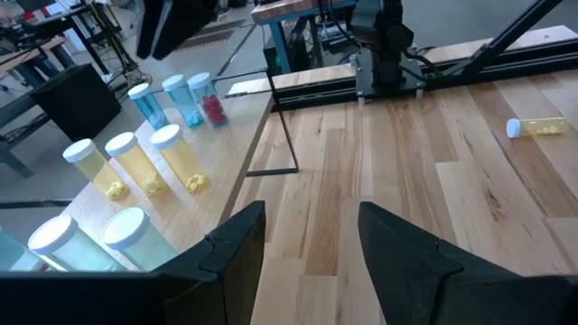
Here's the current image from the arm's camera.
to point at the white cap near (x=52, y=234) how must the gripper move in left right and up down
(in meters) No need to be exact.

Left by 0.16 m, then down by 0.05 m

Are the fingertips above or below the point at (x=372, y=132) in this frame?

Below

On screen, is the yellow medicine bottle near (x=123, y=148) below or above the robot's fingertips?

Above

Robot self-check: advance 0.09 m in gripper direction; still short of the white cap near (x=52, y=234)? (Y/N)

N

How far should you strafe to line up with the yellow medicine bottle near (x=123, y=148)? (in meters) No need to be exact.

Left by 0.16 m

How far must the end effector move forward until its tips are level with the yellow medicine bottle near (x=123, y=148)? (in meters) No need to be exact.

0.14 m

